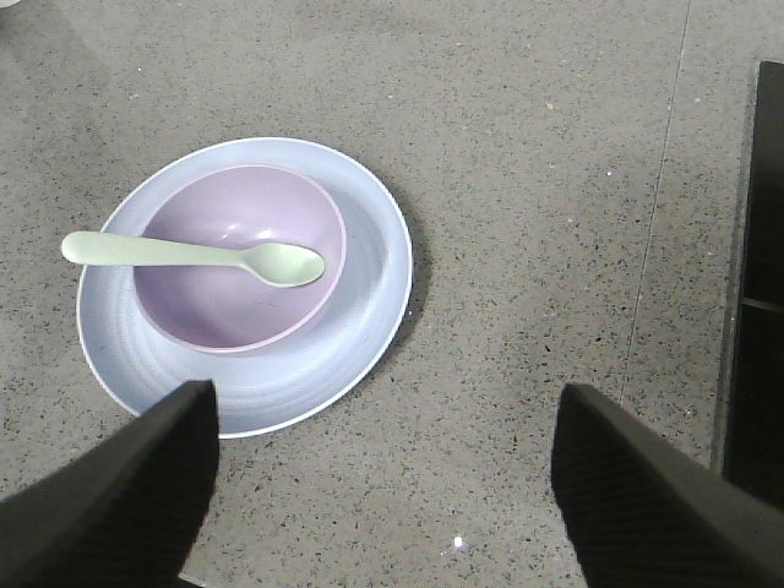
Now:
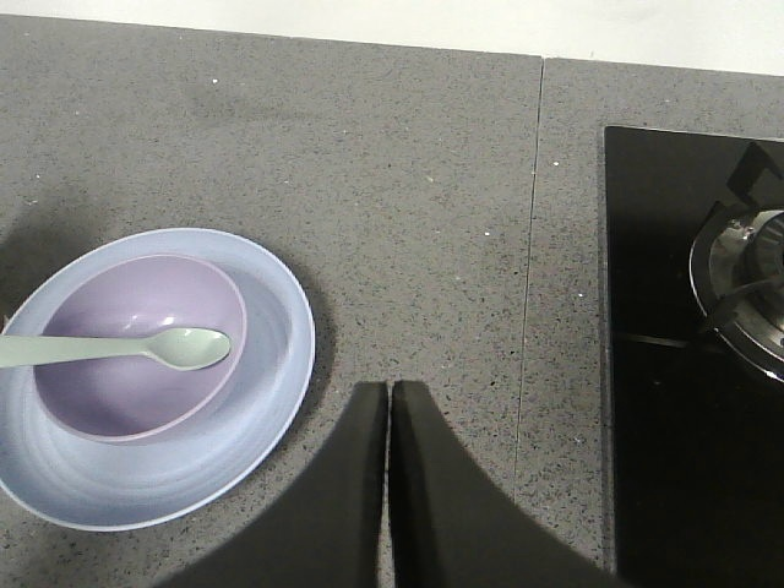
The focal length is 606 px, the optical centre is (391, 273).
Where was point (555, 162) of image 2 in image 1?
[696, 98]
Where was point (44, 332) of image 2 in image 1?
[144, 233]
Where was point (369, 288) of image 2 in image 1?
[471, 221]
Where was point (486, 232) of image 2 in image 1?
[608, 171]
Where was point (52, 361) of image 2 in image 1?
[150, 264]
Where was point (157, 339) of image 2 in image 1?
[253, 252]
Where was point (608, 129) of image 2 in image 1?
[764, 64]
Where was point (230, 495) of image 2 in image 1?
[316, 417]
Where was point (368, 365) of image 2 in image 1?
[463, 303]
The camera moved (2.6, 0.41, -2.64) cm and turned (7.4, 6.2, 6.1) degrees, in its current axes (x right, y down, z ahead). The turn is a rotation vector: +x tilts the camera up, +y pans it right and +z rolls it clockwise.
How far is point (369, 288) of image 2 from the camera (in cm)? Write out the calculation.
In image 1: (471, 221)
Lens distortion: small
Corrected for the turn = (471, 221) rotated by (-7.4, -6.2, -6.1) degrees = (403, 295)
Parallax in x = 403 - 369 = 34 px
Pixels from centre = 403 - 391 = 12 px
Depth = (focal length * move right - pixels from centre * move ahead) / parallax = (606 * 2.6 - 12 * (-2.64)) / 34 = (1575.6 - (-31.68)) / 34 = 1607.28 / 34 = 47.3 cm
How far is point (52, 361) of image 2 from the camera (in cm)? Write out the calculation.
In image 1: (150, 264)
Lens distortion: small
Corrected for the turn = (150, 264) rotated by (-7.4, -6.2, -6.1) degrees = (72, 375)
Parallax in x = 72 - 52 = 20 px
Pixels from centre = 72 - 391 = -319 px
Depth = (focal length * move right - pixels from centre * move ahead) / parallax = (606 * 2.6 - (-319) * (-2.64)) / 20 = (1575.6 - 842.16) / 20 = 733.44 / 20 = 36.7 cm
